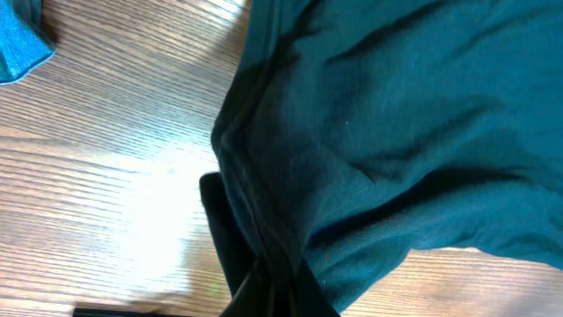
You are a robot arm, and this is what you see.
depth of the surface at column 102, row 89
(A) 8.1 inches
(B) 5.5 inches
(A) 8.1 inches
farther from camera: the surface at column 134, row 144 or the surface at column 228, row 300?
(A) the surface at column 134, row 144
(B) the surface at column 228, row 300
(B) the surface at column 228, row 300
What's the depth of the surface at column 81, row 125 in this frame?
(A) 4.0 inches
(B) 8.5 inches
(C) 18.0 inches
(B) 8.5 inches
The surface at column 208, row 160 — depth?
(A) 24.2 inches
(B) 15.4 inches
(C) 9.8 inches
(C) 9.8 inches
